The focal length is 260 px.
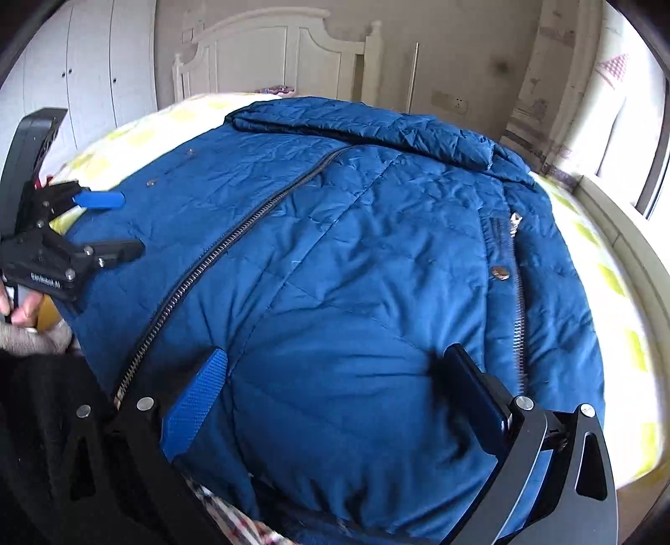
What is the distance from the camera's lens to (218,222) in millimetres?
178

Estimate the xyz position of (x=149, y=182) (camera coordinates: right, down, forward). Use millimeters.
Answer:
(-220, -109, 228)

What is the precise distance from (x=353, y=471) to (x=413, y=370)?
5.2 cm

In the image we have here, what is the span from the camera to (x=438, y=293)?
0.136 metres

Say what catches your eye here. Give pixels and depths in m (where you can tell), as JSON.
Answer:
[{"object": "white headboard", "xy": [277, 55]}, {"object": "big blue quilted jacket", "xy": [335, 260], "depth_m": 0.152}, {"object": "yellow-and-white checked cover", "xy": [612, 277]}]

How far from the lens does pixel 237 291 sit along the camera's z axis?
13.7cm

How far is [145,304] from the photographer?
0.126m

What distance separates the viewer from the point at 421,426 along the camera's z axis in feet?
0.302

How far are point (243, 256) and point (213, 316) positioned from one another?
0.146 feet

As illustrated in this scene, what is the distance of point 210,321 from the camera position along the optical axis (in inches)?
4.89

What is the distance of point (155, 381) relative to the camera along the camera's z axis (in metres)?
0.099

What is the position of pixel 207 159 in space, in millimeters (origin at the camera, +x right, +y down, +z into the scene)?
(-160, -144, 264)

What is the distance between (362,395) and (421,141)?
282 mm

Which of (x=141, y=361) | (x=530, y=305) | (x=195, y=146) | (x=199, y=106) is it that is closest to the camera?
(x=141, y=361)

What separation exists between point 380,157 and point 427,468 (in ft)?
0.894

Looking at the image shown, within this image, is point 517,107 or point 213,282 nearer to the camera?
point 213,282

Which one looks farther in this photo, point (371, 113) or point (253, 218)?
point (371, 113)

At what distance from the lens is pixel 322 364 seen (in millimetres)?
110
